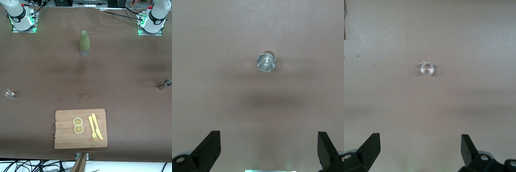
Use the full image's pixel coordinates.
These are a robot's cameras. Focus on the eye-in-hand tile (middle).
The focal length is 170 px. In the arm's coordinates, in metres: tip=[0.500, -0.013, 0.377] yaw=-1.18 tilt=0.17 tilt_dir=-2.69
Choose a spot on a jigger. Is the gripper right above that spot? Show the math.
Jigger: at (265, 62)
Going straight down, the gripper lands at: (275, 60)
Offset right in the image ~ -0.023 m
Offset up in the image ~ 0.017 m
Image right, in the arm's axes = (cos(yaw), sin(yaw)) = (cos(-1.18), sin(-1.18)) = (0.381, -0.925)
Image up, in the arm's axes = (-sin(yaw), cos(yaw)) = (0.925, 0.381)
Move = offset right * image right + offset up * image up = -0.023 * (0.381, -0.925) + 0.017 * (0.925, 0.381) = (0.007, 0.028) m
New position = tip + move = (0.500, -0.013) + (0.007, 0.028) = (0.507, 0.015) m
Distance to move = sqrt(0.007**2 + 0.028**2) = 0.029 m
Lined up (within 0.02 m)? 0.029 >= 0.02, so no
